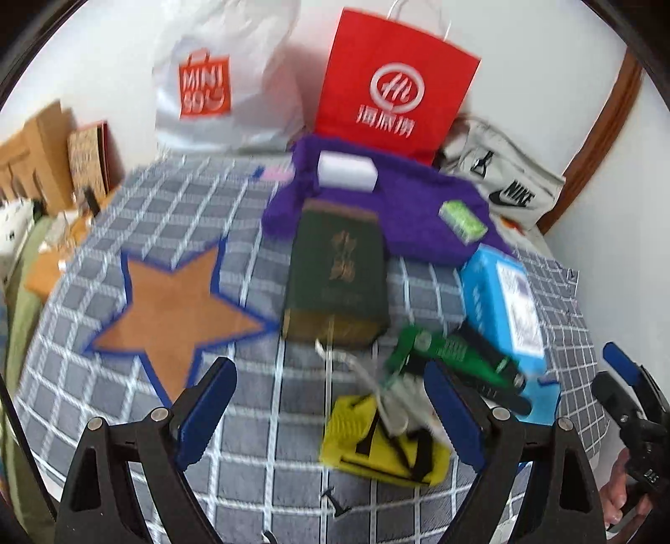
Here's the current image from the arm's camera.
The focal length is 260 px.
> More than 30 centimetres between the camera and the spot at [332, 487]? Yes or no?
No.
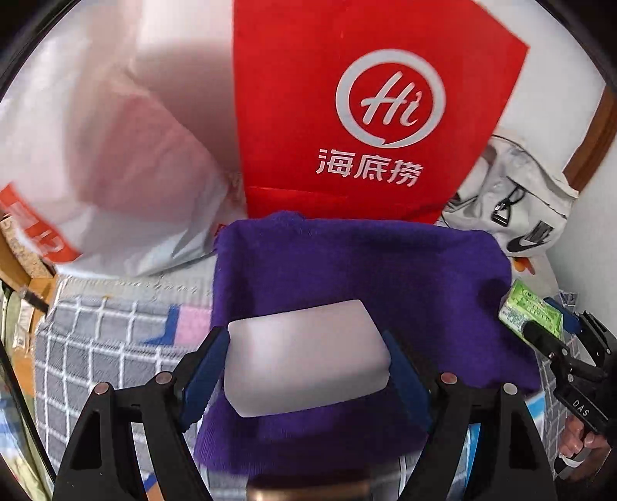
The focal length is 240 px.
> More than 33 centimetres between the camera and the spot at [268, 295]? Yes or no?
No.
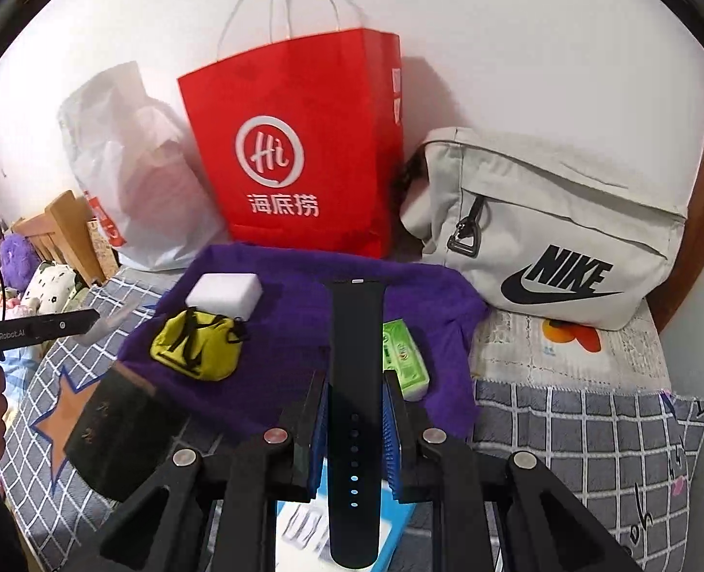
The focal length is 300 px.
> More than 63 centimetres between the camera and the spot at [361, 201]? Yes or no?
No.
